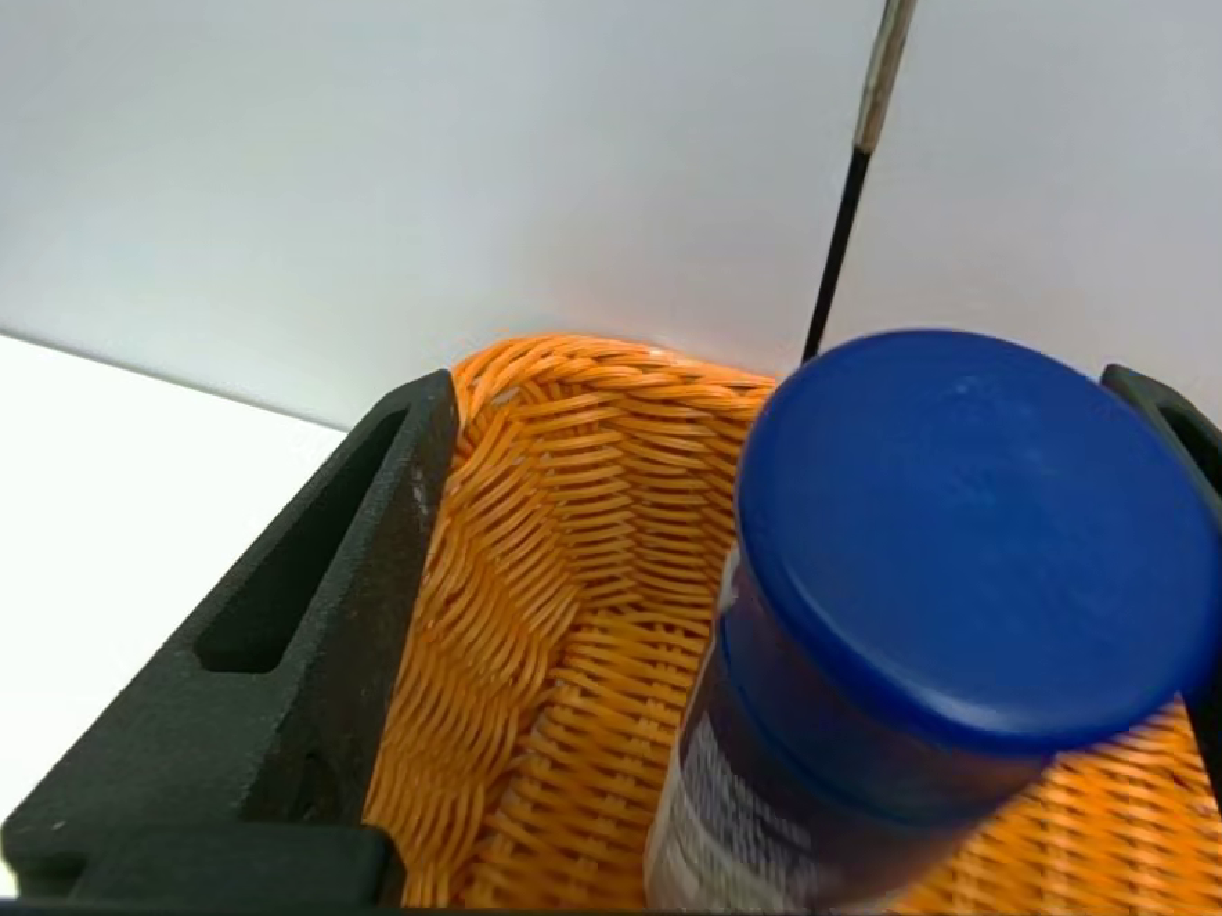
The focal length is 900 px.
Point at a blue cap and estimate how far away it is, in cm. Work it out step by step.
Position in the image: (984, 554)
Endpoints: (811, 362), (1142, 719)
Size in the image = sqrt((1142 - 811)^2 + (719 - 362)^2) = 487 px
True size: about 4.8 cm
Depth = focal length * true size / size in the image = 900 * 4.8 / 487 = 8.9 cm
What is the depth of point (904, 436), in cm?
9.4
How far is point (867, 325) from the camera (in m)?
0.22
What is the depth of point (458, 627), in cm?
22.4
